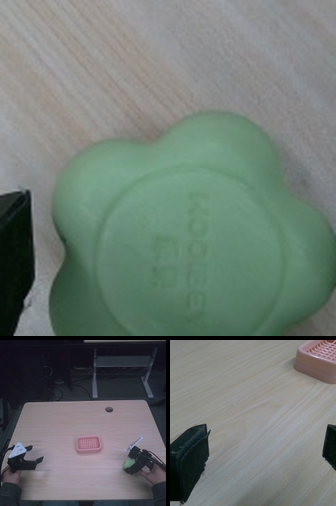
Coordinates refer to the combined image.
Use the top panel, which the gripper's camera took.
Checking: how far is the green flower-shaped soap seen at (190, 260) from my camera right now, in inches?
Roughly 3.4 in

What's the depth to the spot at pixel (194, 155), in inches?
Roughly 3.6 in

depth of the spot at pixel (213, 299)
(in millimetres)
Roughly 86 mm

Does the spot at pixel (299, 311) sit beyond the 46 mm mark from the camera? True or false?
True

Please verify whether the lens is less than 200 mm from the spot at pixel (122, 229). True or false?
True

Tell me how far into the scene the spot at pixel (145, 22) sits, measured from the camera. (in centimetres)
Roughly 12.5 cm

